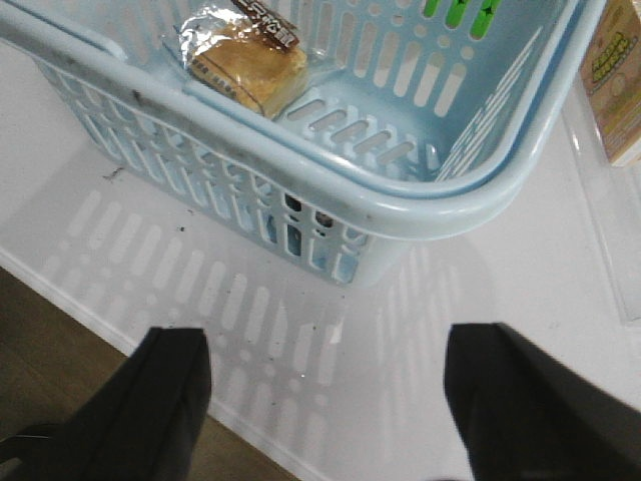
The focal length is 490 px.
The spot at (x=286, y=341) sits 34.8 centimeters from the camera.
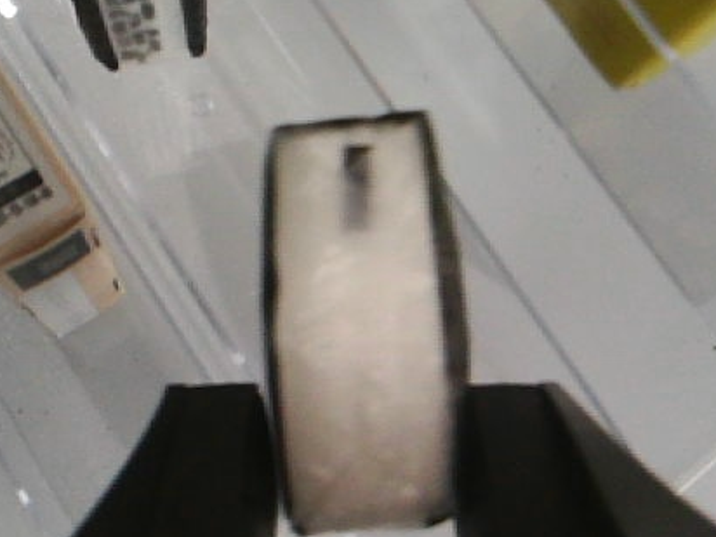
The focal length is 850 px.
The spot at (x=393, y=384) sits 10.2 centimeters from the camera.
